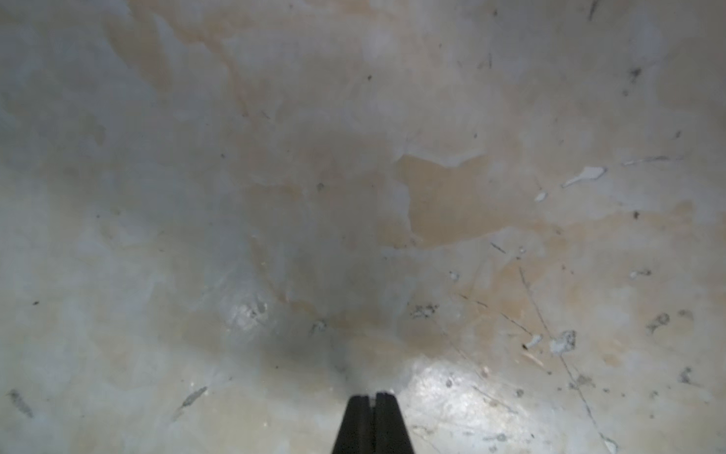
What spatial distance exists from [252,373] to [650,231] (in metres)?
0.146

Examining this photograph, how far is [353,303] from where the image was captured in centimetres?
11.6

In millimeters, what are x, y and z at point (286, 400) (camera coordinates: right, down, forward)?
(-27, 59, 121)

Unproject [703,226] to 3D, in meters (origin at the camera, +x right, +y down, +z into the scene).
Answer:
(0.115, 0.000, 0.105)

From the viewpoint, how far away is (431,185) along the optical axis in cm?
11.0

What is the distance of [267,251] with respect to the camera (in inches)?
4.56

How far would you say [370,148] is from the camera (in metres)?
0.110

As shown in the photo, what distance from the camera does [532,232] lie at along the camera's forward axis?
0.109 m

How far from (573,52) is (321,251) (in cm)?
10.3

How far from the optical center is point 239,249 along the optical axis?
0.382 feet

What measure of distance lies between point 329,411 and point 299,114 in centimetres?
9.8

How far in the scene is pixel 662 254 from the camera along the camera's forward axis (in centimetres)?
10.7

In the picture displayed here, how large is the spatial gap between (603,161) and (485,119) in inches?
1.65

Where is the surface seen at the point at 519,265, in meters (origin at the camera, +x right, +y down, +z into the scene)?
(0.054, 0.012, 0.110)

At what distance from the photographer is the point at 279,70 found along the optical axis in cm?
10.9

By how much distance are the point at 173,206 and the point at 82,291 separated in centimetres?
4.5

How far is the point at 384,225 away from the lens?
0.368 ft

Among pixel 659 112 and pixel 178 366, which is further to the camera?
pixel 178 366

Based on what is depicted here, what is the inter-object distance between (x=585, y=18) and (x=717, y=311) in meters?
0.104
